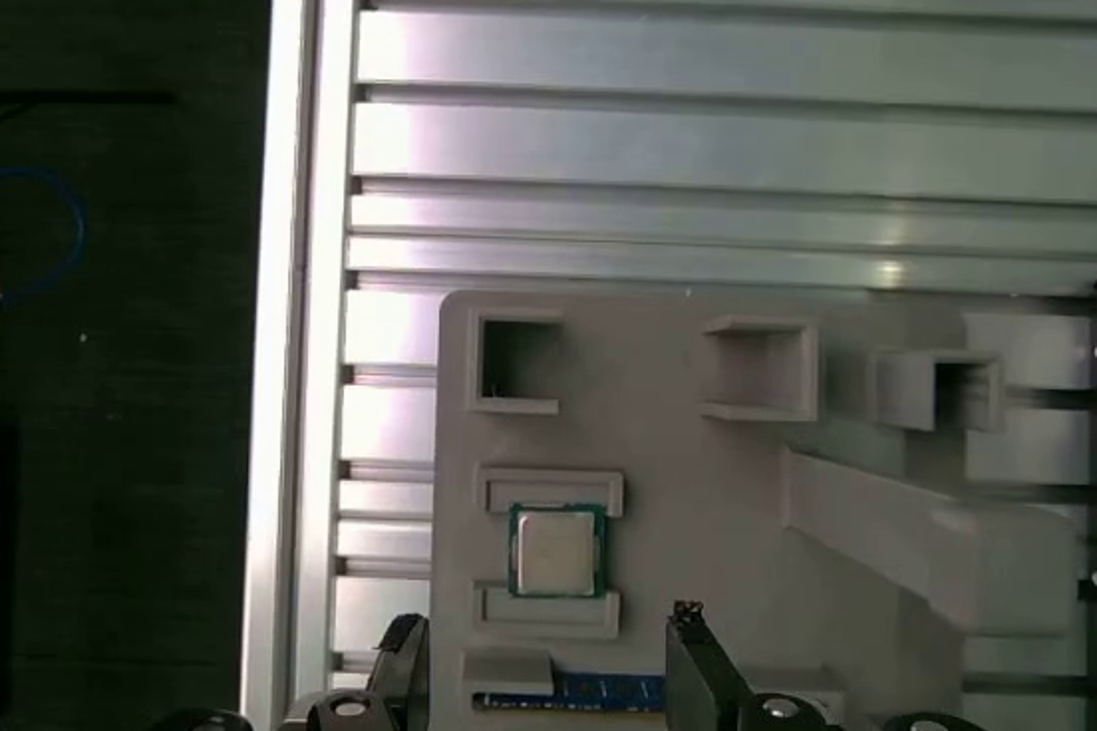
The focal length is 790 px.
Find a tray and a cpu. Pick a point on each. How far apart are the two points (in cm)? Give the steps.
Tray: at (702, 507), depth ≈ 32.0 cm
Cpu: at (557, 549), depth ≈ 30.5 cm
Difference across the image ≈ 6.1 cm
Depth difference = 32.0 - 30.5 = 1.5 cm
Distance = √(difference across the image² + depth difference²) = √(6.1² + 1.5²) = 6.3 cm
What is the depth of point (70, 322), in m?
1.18
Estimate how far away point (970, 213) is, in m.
0.33
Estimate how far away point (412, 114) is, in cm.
33.3
